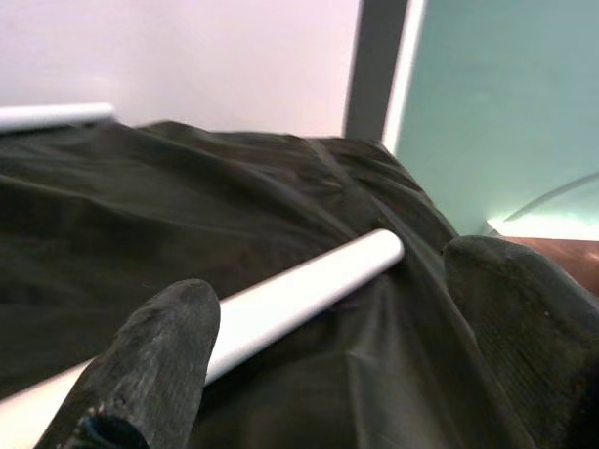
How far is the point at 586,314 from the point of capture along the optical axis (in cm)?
6.2

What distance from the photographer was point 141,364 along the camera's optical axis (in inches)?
2.47

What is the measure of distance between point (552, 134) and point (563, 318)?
961mm

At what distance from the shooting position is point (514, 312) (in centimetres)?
7.3

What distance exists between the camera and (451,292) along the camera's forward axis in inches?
3.99

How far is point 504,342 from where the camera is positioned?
0.08 meters

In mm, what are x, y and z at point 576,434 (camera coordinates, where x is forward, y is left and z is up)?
(62, -43, -33)

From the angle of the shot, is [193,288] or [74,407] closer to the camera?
[74,407]

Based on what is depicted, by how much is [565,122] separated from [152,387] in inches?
39.87

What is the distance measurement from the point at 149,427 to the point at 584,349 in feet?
0.22

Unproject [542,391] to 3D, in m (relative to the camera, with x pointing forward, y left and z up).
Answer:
(0.067, -0.041, -0.028)

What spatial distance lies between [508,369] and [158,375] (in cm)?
6.4

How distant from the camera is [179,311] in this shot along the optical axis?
0.08m

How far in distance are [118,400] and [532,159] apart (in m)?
0.98

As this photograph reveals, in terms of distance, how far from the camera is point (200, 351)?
87 mm

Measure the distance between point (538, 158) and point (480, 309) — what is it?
0.93 meters

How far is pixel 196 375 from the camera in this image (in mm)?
85

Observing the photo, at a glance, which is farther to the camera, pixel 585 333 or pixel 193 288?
pixel 193 288

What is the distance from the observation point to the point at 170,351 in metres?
0.07

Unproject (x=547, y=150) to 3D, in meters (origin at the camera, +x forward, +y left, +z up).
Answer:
(0.864, -0.539, 0.161)
